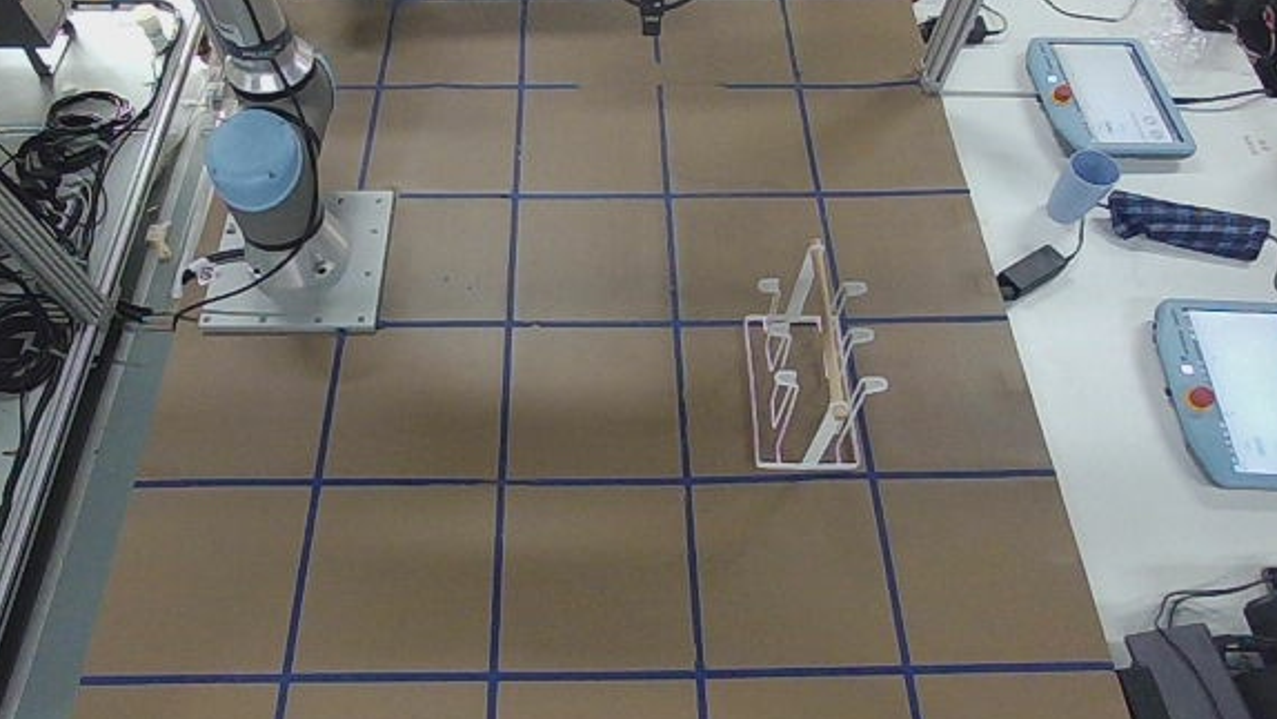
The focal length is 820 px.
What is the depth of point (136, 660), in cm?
95.4
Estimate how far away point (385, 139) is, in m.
1.354
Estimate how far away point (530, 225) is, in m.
1.270
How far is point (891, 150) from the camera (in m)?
1.341
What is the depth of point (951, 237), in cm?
125.2
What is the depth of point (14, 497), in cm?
174.4
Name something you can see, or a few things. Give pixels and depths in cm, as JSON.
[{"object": "blue cup on desk", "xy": [1086, 174], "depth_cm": 130.1}, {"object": "black desk power brick", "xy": [1037, 266], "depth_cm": 129.2}, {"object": "white wire cup rack", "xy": [806, 401], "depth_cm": 111.5}]
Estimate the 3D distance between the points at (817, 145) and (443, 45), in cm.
68.1
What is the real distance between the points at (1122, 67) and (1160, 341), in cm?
61.6
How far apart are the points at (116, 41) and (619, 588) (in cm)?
238.4
